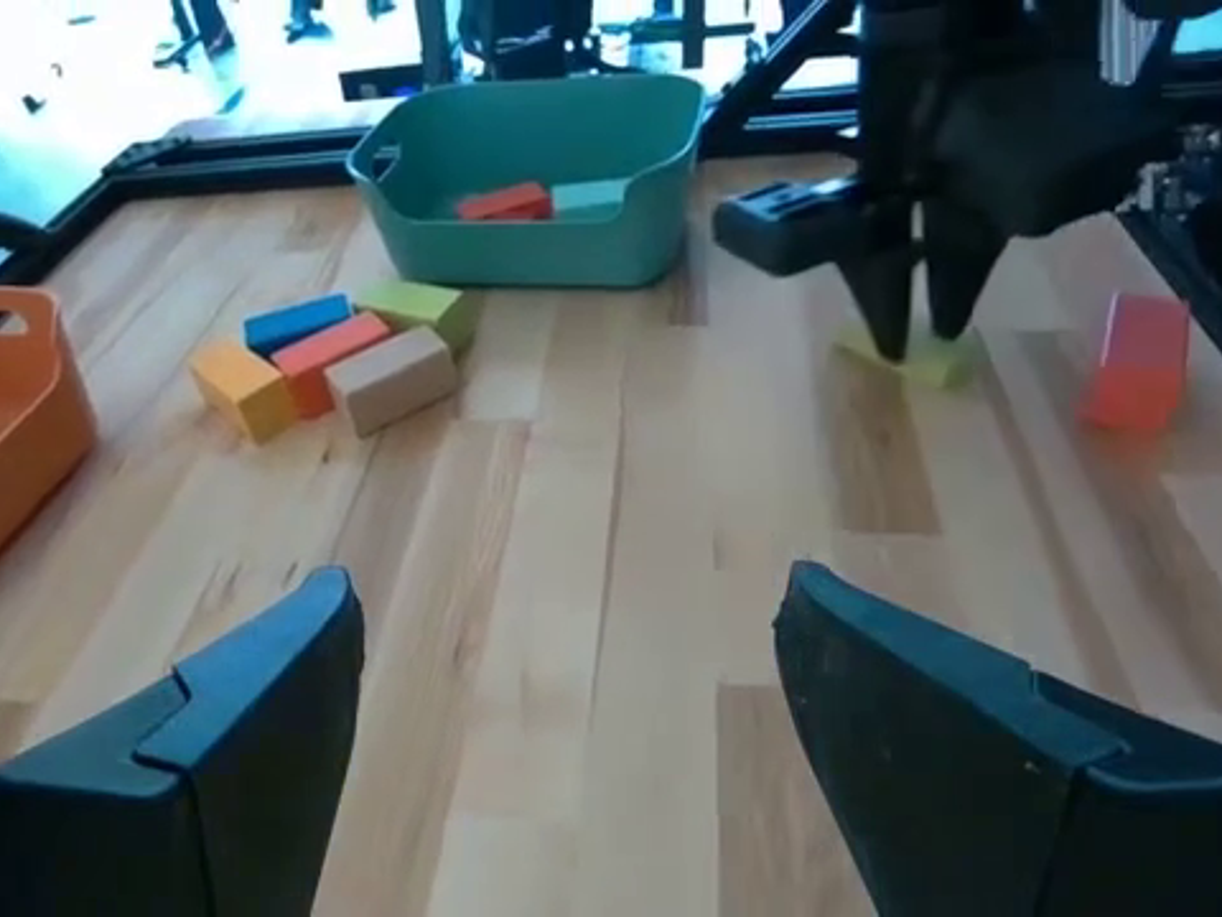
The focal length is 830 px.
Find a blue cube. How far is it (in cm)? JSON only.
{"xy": [283, 327], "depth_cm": 46.7}
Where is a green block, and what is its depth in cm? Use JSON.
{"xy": [413, 304], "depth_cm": 46.6}
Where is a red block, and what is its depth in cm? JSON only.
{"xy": [1136, 385], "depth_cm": 34.3}
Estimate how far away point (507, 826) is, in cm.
27.1
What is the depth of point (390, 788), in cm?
28.8
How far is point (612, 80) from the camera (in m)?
0.542
